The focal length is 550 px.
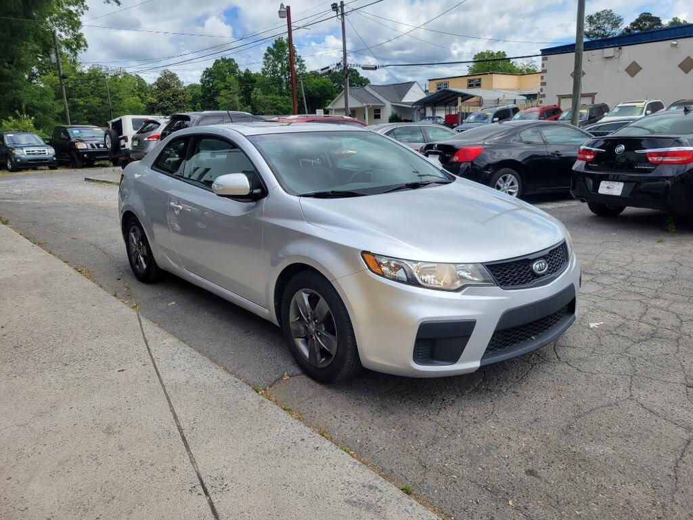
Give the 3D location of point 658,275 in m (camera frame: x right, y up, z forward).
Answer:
(2.84, -0.14, 4.96)

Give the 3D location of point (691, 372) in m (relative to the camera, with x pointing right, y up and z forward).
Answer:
(2.04, -0.66, 3.22)

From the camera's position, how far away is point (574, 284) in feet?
10.8

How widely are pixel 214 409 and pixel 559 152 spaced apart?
7.48m

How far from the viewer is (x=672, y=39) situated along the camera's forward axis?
90.3 ft

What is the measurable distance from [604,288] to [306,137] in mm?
2853

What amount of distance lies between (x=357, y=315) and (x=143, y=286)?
3.14m

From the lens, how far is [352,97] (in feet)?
203

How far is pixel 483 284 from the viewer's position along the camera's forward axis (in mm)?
2762

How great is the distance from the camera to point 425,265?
273cm

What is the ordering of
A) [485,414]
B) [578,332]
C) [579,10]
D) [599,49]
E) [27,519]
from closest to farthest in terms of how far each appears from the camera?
[27,519], [485,414], [578,332], [579,10], [599,49]

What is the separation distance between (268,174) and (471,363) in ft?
5.78

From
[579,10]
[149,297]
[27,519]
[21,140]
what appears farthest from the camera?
[21,140]

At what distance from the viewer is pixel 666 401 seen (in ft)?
9.60

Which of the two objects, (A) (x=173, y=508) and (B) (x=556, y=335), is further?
(B) (x=556, y=335)

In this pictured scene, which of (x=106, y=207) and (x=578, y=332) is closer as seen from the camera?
(x=578, y=332)

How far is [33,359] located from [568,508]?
10.7 feet

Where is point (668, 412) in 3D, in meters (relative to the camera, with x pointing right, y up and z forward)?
(1.67, -0.79, 2.83)

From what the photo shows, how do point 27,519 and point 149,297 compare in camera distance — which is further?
point 149,297

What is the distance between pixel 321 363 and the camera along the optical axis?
3.17 m

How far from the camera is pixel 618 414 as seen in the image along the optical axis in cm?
283

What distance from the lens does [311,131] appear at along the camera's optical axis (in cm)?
418

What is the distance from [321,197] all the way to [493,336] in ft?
4.40
